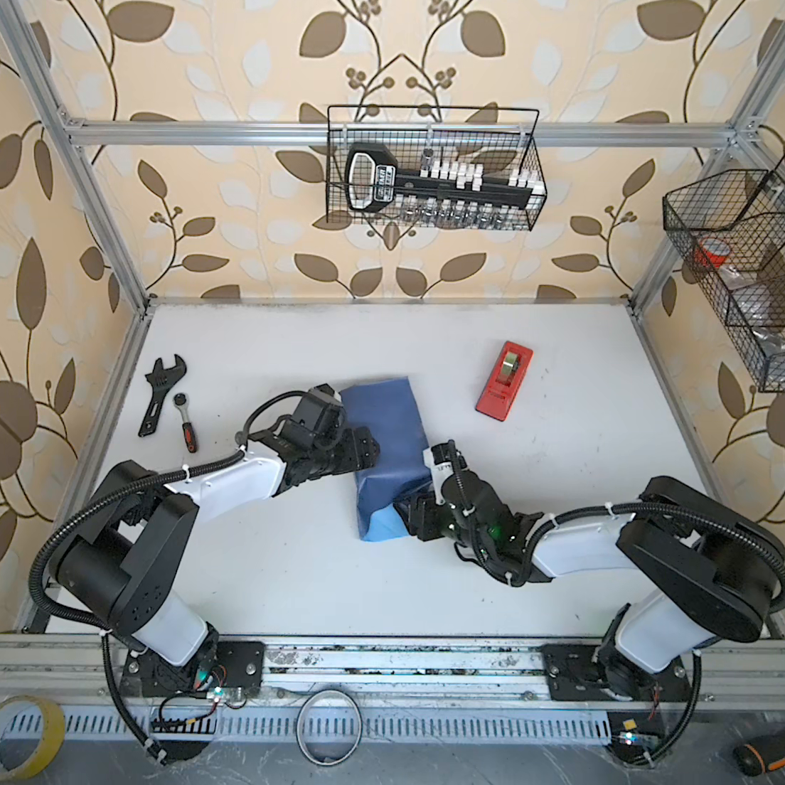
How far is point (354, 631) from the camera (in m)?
0.796
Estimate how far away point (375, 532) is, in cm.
88.3
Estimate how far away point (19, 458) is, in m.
0.859
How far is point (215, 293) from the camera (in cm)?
125.6
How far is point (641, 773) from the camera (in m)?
0.685
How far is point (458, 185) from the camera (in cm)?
83.5
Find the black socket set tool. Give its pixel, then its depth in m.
(375, 179), 0.854 m
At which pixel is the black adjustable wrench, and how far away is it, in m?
(163, 376), 1.083 m
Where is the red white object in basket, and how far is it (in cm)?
(715, 255), 82.1 cm
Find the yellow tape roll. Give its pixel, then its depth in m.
(53, 724), 0.721 m
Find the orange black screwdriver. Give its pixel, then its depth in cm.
(756, 756), 66.7 cm
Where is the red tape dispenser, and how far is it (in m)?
(505, 377), 1.025 m
